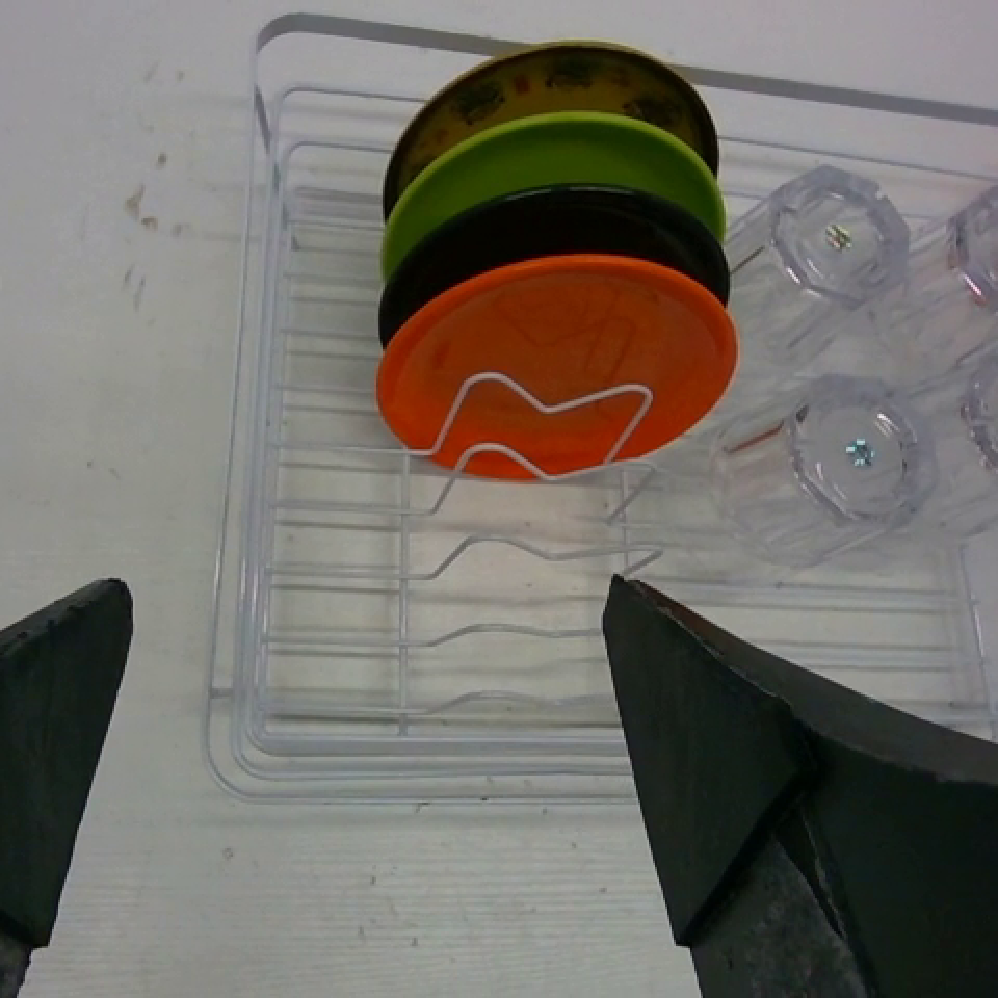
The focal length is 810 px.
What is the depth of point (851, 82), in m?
0.52
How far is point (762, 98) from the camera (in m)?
0.50
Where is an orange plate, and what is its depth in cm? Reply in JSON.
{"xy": [572, 327], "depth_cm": 31.4}
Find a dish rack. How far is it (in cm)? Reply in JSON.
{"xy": [406, 643], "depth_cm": 38.5}
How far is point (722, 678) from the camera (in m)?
0.10
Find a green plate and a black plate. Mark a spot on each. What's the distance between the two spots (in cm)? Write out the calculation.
Green plate: at (564, 146), depth ~ 30.2 cm
Black plate: at (564, 219), depth ~ 29.4 cm
Difference across the image ~ 3.0 cm
Depth difference = 30.2 - 29.4 = 0.8 cm
Distance = sqrt(difference across the image**2 + depth difference**2) = sqrt(3.0**2 + 0.8**2) = 3.1 cm
